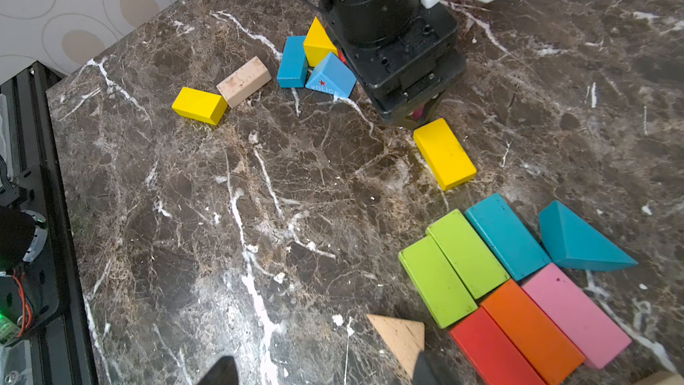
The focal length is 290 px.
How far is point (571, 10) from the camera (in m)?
0.292
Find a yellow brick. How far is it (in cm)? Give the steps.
Pixel: (443, 152)
Edge pixels: (427, 124), (461, 183)
Size in pixels = √((461 - 427)² + (183 - 124)²) = 68 px
Physical size ≈ 6.1 cm
Distance = focal length × physical size / size in pixels = 290 × 6.1 / 68 = 26.0 cm
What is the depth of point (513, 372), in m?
0.190
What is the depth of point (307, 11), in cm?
37.2
